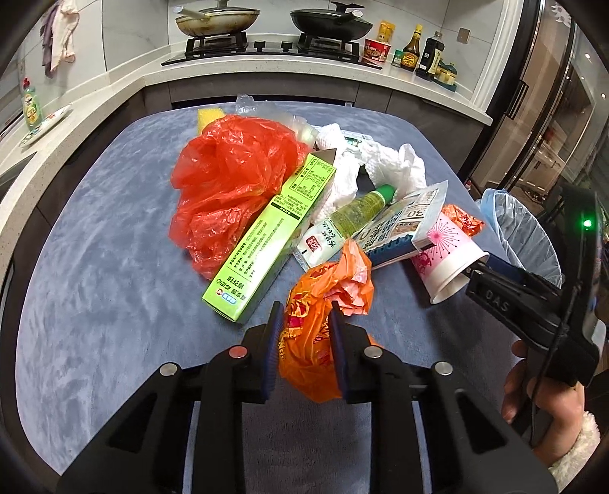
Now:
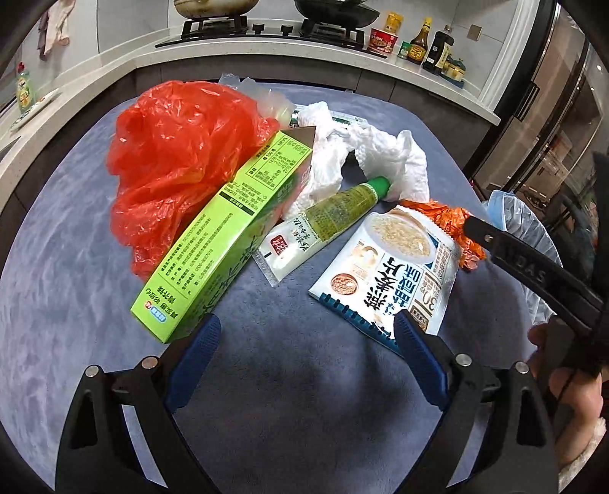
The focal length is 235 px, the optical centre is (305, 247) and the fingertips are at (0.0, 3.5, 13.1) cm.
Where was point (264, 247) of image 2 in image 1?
[301, 245]
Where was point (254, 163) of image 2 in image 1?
[294, 180]
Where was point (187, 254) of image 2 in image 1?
[251, 250]
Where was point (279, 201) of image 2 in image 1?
[313, 209]
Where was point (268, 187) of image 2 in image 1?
[308, 198]
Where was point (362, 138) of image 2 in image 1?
[371, 154]
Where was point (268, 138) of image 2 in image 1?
[304, 159]
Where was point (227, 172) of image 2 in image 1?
[276, 187]
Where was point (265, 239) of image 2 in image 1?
[301, 240]
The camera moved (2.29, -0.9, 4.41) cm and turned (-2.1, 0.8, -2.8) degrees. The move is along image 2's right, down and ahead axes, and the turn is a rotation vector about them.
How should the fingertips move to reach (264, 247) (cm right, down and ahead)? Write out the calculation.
Match in image 1: (301, 245)
Lens distortion: small
With the camera's turn undone = (301, 245) rotated by (2.1, -0.8, 2.8) degrees = (298, 236)
Shift in x = 298 − 264 = 34 px
Pixels from centre = 298 − 305 = -7 px
Depth = (focal length × move right − pixels from centre × move ahead) ÷ shift = (235 × 2.29 − (-7) × 4.41) ÷ 34 = (538.15 − (-30.87)) ÷ 34 = 569.02 ÷ 34 = 16.7 cm
Right of the camera = (x − centre x) × depth ÷ focal length = (264 − 305) × 16.7 ÷ 235 = -2.9 cm
Down from the camera = (y − centre y) × depth ÷ focal length = (247 − 247) × 16.7 ÷ 235 = 0.0 cm
Offset = (right, down, depth) − fingertips = (-2.9, 0.0, 16.7) − (0.0, 3.5, 13.1) = (-2.9, -3.5, 3.6) cm
Would the fingertips close on that exact spot? no
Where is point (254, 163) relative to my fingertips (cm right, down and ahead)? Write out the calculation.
Match in image 1: (294, 180)
Lens distortion: too large to triangulate
Depth ≈ 13.5 cm
Right of the camera ≈ -3.1 cm
Down from the camera ≈ -5.2 cm
Offset = (right, down, depth) − fingertips = (-3.1, -5.2, 13.5) − (0.0, 3.5, 13.1) = (-3.1, -8.7, 0.4) cm
Would the fingertips close on that exact spot? no
